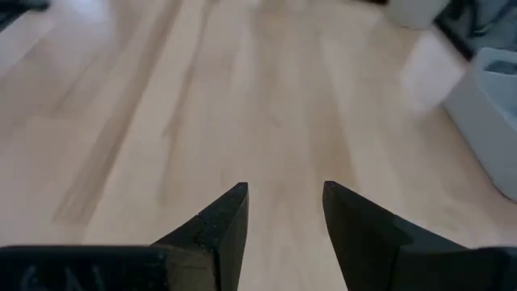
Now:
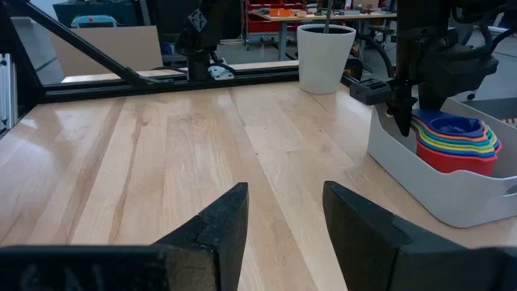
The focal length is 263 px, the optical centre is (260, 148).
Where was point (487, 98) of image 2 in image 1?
out of view
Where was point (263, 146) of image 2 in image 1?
[333, 64]
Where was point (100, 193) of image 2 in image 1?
[168, 61]
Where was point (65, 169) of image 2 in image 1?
[134, 28]
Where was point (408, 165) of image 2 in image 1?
[489, 126]
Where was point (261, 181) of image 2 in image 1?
[325, 97]
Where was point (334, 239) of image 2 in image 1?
on the gripper
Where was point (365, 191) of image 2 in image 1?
[428, 140]
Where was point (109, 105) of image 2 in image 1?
out of view
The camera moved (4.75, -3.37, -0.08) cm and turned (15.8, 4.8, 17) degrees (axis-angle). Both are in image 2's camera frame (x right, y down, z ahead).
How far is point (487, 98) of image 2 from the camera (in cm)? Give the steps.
Match in image 1: out of view, so can't triangulate
Depth ≈ 284.0 cm
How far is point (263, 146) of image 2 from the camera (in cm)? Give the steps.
Match in image 1: (333, 64)
Lens distortion: small
Corrected for the turn = (333, 64) rotated by (-15.8, -4.8, -17) degrees = (291, 126)
Shift in x = 291 - 263 = 28 px
Pixels from centre = 291 - 260 = 31 px
Depth = (focal length * move right - pixels from centre * move ahead) / shift = (263 * 4.75 - 31 * (-0.08)) / 28 = (1249.25 - (-2.48)) / 28 = 1251.73 / 28 = 44.7 cm
